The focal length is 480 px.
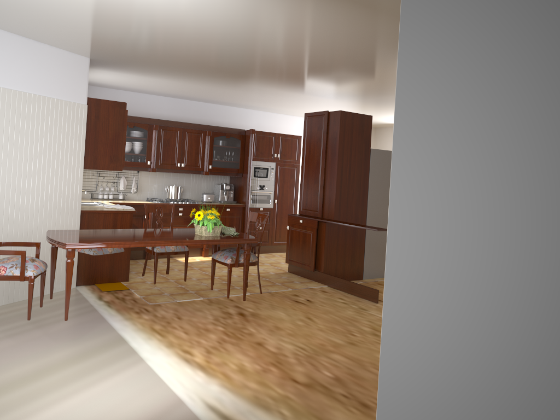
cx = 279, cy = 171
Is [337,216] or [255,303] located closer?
[255,303]

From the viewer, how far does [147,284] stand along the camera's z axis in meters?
5.43

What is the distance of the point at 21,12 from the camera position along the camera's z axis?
3702mm

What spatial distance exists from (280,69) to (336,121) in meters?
1.35

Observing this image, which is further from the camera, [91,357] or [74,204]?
[74,204]

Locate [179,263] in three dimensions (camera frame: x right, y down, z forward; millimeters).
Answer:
(-1415, 1291, 6782)

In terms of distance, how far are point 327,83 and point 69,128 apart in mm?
2909

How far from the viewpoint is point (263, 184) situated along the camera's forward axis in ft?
26.3

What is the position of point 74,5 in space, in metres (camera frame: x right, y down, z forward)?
(-1.47, -1.19, 3.46)

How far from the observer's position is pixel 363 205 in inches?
252

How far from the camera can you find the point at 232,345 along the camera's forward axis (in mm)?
3715

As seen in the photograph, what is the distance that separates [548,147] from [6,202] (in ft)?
14.1

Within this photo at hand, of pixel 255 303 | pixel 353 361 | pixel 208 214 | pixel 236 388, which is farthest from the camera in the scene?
pixel 255 303

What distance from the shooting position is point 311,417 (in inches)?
105

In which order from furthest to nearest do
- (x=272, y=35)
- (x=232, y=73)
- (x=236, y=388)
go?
(x=232, y=73)
(x=272, y=35)
(x=236, y=388)

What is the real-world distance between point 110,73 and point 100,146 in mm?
1113

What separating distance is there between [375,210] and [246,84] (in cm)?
240

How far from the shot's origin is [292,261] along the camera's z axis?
6.47 meters

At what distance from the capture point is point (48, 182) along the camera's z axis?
4.76 metres

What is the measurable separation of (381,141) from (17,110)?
23.8 ft

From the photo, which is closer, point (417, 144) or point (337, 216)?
point (417, 144)

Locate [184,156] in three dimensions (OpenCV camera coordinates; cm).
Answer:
(-145, -22, 732)

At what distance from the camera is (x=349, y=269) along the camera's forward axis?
6281mm
